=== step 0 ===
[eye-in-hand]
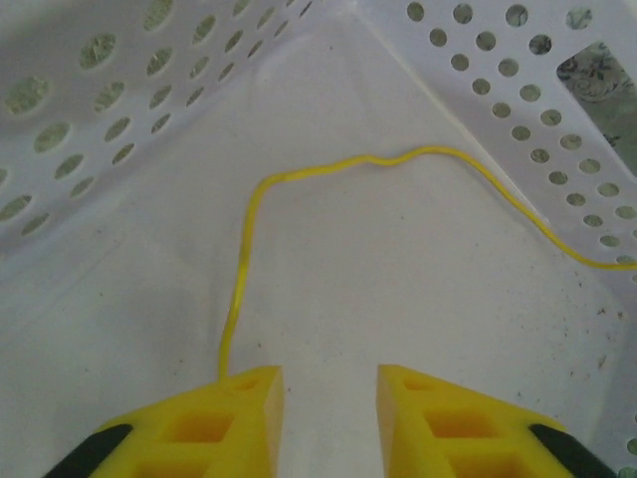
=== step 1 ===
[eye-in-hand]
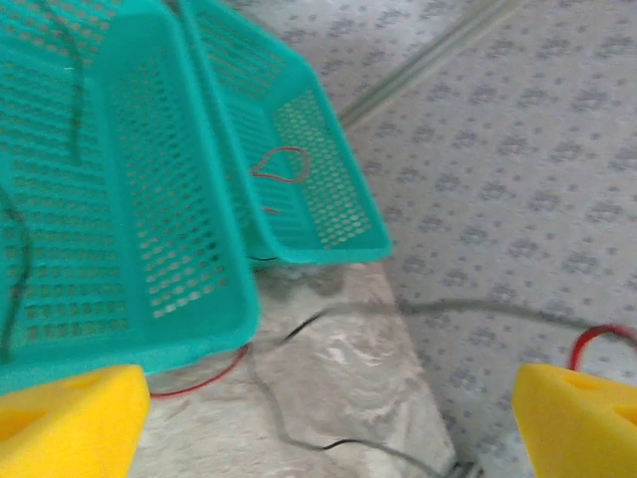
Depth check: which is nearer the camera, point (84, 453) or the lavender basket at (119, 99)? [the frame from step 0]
Point (84, 453)
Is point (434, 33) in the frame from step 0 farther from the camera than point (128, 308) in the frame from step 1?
No
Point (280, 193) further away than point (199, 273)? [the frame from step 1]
Yes
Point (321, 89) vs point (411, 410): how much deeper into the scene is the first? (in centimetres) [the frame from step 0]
~10 cm
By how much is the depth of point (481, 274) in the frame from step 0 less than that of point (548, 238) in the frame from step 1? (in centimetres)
47 cm
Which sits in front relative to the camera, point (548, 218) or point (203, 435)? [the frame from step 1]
Point (203, 435)
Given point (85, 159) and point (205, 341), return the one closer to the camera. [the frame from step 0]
Point (85, 159)
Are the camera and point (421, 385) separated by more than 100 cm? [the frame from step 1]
No
